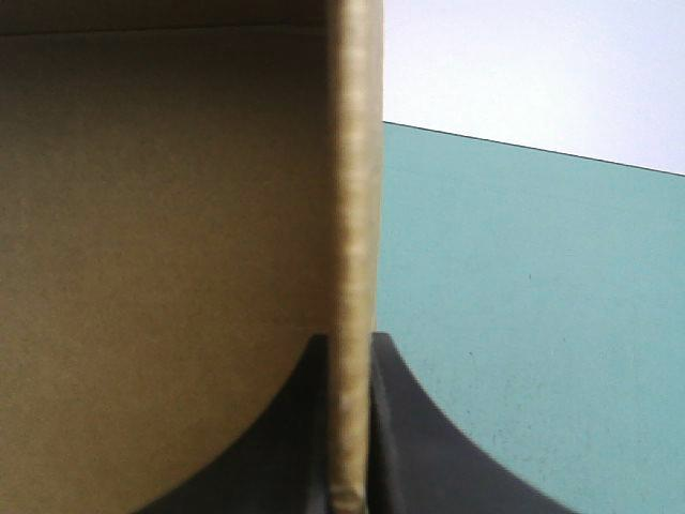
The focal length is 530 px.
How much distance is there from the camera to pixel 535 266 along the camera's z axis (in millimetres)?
445

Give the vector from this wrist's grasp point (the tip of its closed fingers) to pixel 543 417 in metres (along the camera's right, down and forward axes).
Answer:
(0.143, 0.101, 0.260)

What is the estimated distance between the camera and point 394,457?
0.237ft

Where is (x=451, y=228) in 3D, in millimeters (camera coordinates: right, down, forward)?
(94, -3, 457)

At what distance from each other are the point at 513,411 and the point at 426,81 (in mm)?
320

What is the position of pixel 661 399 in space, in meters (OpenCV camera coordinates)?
(0.237, 0.124, 0.395)

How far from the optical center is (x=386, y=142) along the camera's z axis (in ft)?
1.64

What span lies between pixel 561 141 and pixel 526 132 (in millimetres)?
35

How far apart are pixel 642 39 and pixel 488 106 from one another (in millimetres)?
205

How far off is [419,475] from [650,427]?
15.65 inches

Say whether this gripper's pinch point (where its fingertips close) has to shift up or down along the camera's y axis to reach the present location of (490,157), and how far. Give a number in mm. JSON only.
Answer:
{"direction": "up", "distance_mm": 102}

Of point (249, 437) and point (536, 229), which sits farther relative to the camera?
point (536, 229)

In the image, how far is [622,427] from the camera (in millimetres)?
383

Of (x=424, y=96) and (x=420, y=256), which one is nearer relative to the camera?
(x=420, y=256)

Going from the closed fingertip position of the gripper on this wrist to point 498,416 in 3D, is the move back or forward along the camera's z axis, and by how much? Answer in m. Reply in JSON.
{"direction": "forward", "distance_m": 0.258}

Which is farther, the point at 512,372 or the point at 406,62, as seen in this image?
the point at 406,62

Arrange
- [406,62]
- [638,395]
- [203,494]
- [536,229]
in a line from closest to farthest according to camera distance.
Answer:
[203,494] → [638,395] → [536,229] → [406,62]

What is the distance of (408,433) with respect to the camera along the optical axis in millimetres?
79

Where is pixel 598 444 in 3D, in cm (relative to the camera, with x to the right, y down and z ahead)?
(18.1, 15.0, 37.6)

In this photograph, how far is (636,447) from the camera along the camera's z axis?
0.38 meters

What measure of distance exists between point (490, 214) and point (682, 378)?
190 millimetres

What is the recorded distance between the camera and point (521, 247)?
452 mm

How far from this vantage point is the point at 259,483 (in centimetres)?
6.5

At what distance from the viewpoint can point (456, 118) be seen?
51.6 cm

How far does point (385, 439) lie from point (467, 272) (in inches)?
14.64

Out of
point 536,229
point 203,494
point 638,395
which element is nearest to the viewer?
point 203,494

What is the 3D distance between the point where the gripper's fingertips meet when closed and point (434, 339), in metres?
0.30
